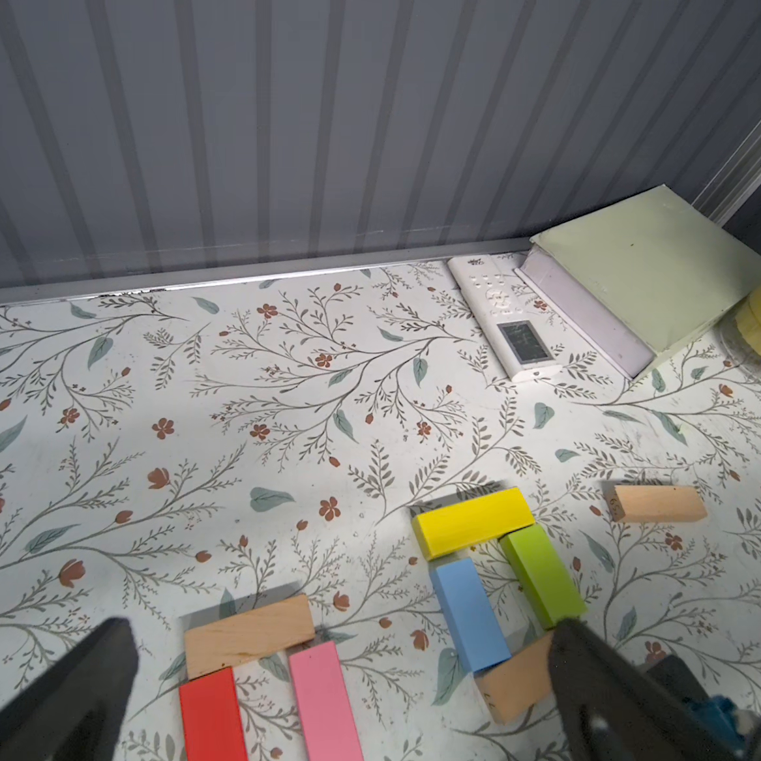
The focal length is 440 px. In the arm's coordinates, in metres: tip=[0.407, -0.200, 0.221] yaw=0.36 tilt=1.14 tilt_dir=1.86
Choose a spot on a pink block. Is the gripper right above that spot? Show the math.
Pink block: pixel (325, 710)
Where the gripper would land: (285, 711)
Error right in the image ≈ 0.022 m
Error up in the image ≈ 0.000 m
Image right, in the arm's axes = (cos(yaw), sin(yaw)) = (cos(0.36), sin(0.36)) = (0.936, 0.352)
Image up, in the arm's axes = (-sin(yaw), cos(yaw)) = (-0.352, 0.936)
Move = error right × image right + error up × image up = 0.022 × (0.936, 0.352) + 0.000 × (-0.352, 0.936) = (0.021, 0.008) m
Target = tip + move = (0.407, -0.200) + (0.021, 0.008) = (0.428, -0.192) m
Length of the move = √(0.021² + 0.008²) = 0.022 m
Lined up (within 0.02 m)? 0.022 ≥ 0.02, so no
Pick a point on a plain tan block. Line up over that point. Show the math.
Plain tan block: pixel (246, 637)
Where the gripper would land: (285, 711)
Error right in the image ≈ -0.026 m
Error up in the image ≈ 0.033 m
Image right, in the arm's axes = (cos(yaw), sin(yaw)) = (cos(0.36), sin(0.36)) = (0.936, 0.352)
Image up, in the arm's axes = (-sin(yaw), cos(yaw)) = (-0.352, 0.936)
Move = error right × image right + error up × image up = -0.026 × (0.936, 0.352) + 0.033 × (-0.352, 0.936) = (-0.036, 0.022) m
Target = tip + move = (0.407, -0.200) + (-0.036, 0.022) = (0.371, -0.178) m
Length of the move = √((-0.036)² + 0.022²) = 0.042 m
Lined up before the move (within 0.02 m)? 0.042 ≥ 0.02, so no
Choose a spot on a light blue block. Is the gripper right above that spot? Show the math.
Light blue block: pixel (481, 645)
Where the gripper would land: (285, 711)
Error right in the image ≈ 0.121 m
Error up in the image ≈ 0.032 m
Image right, in the arm's axes = (cos(yaw), sin(yaw)) = (cos(0.36), sin(0.36)) = (0.936, 0.352)
Image up, in the arm's axes = (-sin(yaw), cos(yaw)) = (-0.352, 0.936)
Move = error right × image right + error up × image up = 0.121 × (0.936, 0.352) + 0.032 × (-0.352, 0.936) = (0.102, 0.073) m
Target = tip + move = (0.407, -0.200) + (0.102, 0.073) = (0.509, -0.127) m
Length of the move = √(0.102² + 0.073²) = 0.125 m
Lined up (within 0.02 m)? 0.125 ≥ 0.02, so no
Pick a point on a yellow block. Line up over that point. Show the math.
Yellow block: pixel (468, 523)
Where the gripper would land: (285, 711)
Error right in the image ≈ 0.126 m
Error up in the image ≈ 0.107 m
Image right, in the arm's axes = (cos(yaw), sin(yaw)) = (cos(0.36), sin(0.36)) = (0.936, 0.352)
Image up, in the arm's axes = (-sin(yaw), cos(yaw)) = (-0.352, 0.936)
Move = error right × image right + error up × image up = 0.126 × (0.936, 0.352) + 0.107 × (-0.352, 0.936) = (0.080, 0.145) m
Target = tip + move = (0.407, -0.200) + (0.080, 0.145) = (0.487, -0.055) m
Length of the move = √(0.080² + 0.145²) = 0.166 m
Lined up before the move (within 0.02 m)? 0.166 ≥ 0.02, so no
